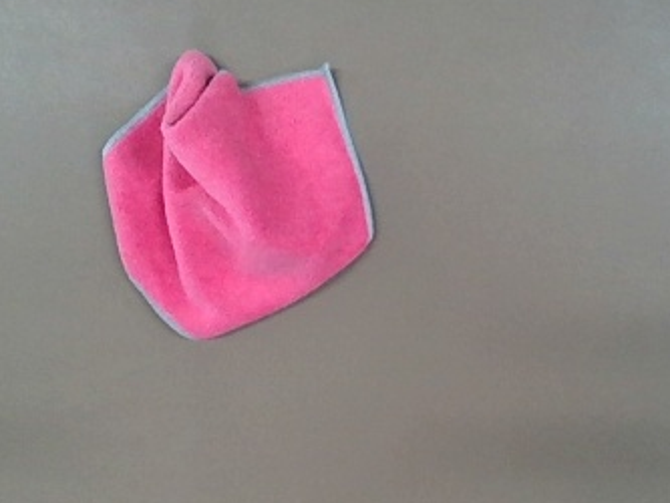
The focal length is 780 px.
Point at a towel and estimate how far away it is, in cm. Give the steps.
Pixel: (238, 192)
Opposite edges: (191, 50), (271, 312)
Size in pixels = √((271 - 191)² + (312 - 50)²) = 274 px
Real size ≈ 18.7 cm
Depth = focal length × real size / size in pixels = 780 × 18.7 / 274 = 53.2 cm
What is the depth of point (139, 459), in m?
0.604
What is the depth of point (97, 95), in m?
0.542
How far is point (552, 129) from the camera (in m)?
0.546
